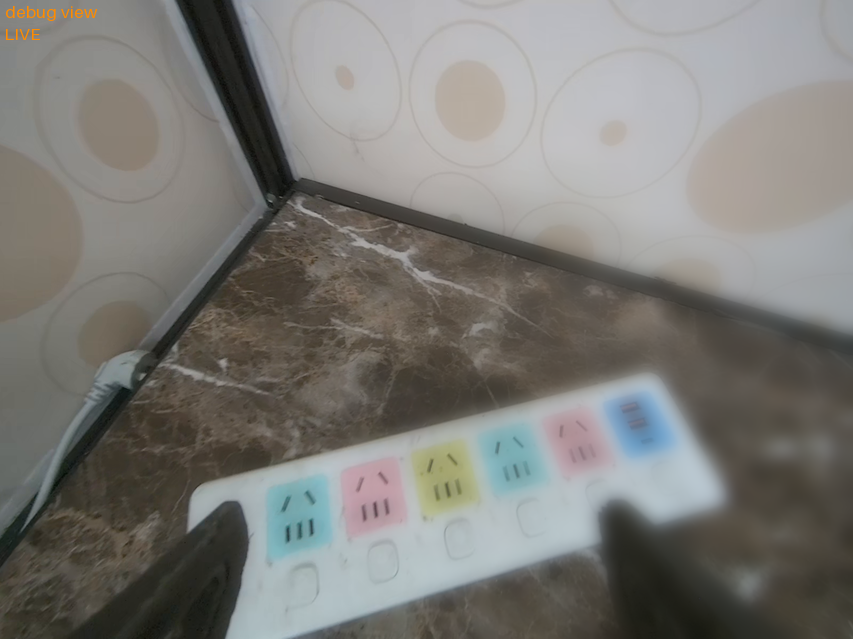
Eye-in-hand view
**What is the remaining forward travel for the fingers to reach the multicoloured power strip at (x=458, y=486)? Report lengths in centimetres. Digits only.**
8.3

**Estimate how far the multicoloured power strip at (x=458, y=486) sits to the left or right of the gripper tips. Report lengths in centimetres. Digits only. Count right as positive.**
+2.3

